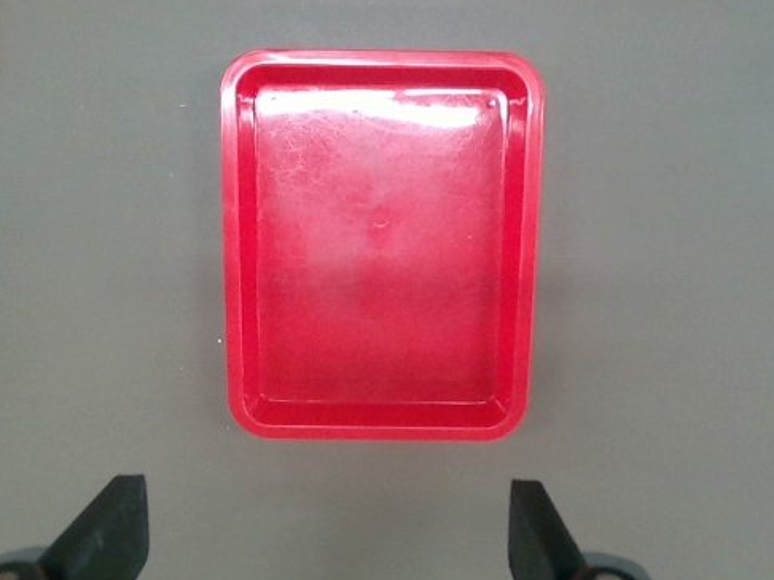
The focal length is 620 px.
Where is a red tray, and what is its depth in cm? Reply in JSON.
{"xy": [383, 169], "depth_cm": 53.9}
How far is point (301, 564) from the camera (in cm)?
60.3
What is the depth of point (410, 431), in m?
0.55
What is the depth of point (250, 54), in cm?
49.7
